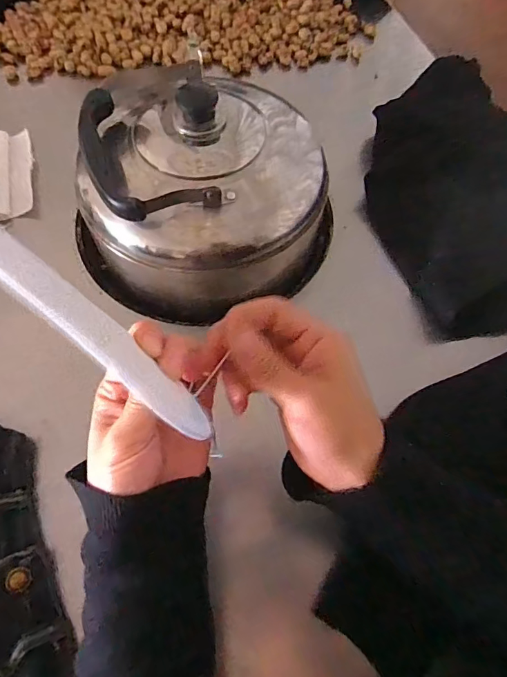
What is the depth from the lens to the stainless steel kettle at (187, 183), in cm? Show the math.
Edges: (193, 42), (193, 324)
Real span across the line of sight ≈ 29.0 cm
Span in pixels = 324 − 42 = 282 px
Focal length ≈ 450 px
Depth = focal length × real span / span in pixels = 450 × 29.0 / 282 = 46.3 cm
